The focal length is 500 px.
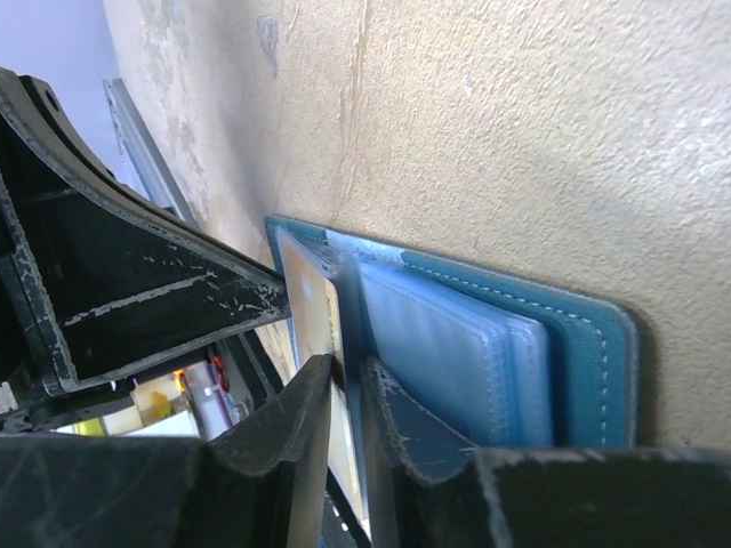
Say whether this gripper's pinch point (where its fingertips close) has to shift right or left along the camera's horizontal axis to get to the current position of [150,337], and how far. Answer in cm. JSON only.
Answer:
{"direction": "left", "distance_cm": 6.8}

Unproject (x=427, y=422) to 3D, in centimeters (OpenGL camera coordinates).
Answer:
(1.1, -2.7, -8.9)

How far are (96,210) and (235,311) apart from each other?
2.24 inches

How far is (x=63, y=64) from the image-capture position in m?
0.462

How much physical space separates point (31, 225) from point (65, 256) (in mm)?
14

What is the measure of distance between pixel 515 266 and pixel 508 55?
0.118 ft

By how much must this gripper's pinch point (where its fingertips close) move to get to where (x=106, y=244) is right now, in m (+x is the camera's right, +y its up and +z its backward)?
(-0.077, 0.038, -0.010)

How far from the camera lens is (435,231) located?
110 mm

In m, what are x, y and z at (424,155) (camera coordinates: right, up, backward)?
(0.012, 0.025, -0.106)

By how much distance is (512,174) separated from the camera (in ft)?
0.283

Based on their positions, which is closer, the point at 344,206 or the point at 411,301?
the point at 411,301

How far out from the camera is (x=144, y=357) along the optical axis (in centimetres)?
16.5

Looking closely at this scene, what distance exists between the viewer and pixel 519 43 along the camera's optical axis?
7.7 cm

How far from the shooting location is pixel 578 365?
0.268 ft

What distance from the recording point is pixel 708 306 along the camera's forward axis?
0.212 ft

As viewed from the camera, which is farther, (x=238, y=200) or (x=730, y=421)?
(x=238, y=200)

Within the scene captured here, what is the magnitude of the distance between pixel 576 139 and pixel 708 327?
3.1 cm

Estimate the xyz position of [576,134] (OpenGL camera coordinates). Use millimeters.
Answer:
(31, 20, -74)

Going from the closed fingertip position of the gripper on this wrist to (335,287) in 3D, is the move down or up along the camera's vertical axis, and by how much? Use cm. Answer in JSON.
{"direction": "up", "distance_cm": 2.5}

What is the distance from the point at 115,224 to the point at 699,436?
15.9 centimetres

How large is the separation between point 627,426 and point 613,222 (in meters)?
0.032

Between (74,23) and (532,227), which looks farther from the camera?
(74,23)

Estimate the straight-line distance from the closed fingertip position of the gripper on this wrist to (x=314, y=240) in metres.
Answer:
0.043

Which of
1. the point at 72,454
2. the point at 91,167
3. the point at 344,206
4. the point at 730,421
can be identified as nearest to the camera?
the point at 72,454

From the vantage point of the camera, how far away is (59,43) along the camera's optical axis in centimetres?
44.8

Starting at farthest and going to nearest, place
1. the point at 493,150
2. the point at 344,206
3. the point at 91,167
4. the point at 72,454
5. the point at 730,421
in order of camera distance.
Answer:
the point at 91,167 > the point at 344,206 > the point at 493,150 > the point at 730,421 > the point at 72,454

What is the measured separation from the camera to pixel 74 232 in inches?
6.01
